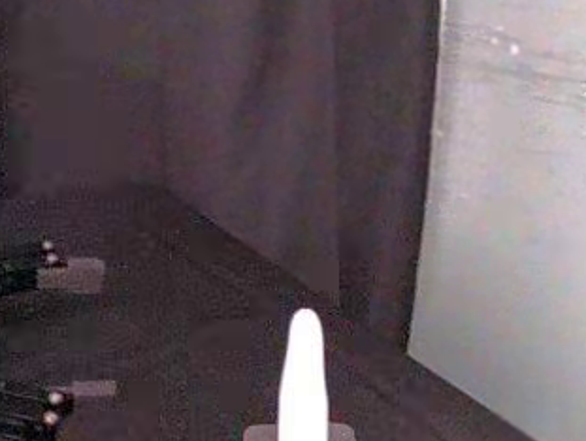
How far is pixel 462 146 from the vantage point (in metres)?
0.866

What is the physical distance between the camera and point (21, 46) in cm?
73.6

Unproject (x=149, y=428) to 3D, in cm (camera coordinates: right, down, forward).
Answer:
(-8.9, 12.8, 46.3)

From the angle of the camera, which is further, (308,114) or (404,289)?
(404,289)

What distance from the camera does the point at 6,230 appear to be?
72.1 cm

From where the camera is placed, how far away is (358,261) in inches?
36.75

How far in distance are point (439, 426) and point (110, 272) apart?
1.040 feet

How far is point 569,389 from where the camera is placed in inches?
32.05

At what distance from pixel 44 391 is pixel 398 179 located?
61.8 centimetres

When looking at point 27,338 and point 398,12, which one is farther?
point 398,12

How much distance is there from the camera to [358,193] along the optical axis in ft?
2.963

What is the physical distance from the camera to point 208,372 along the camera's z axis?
524mm

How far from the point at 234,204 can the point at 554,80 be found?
38.4cm

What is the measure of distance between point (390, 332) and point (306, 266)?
13.9cm

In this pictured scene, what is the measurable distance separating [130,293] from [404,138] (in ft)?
1.274

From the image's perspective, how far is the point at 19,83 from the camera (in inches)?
29.63

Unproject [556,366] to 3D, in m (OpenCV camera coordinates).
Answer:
(0.281, 0.155, 0.821)

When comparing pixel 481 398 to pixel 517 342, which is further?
pixel 481 398

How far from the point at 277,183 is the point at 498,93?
0.273 metres

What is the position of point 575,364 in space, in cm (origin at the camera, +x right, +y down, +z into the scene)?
(29.4, 14.9, 80.3)

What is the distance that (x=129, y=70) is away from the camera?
0.798m

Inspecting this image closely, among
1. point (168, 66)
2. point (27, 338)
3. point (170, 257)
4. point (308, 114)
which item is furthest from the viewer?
point (308, 114)

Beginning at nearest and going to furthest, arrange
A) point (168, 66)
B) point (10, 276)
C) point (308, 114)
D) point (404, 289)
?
point (10, 276) < point (168, 66) < point (308, 114) < point (404, 289)
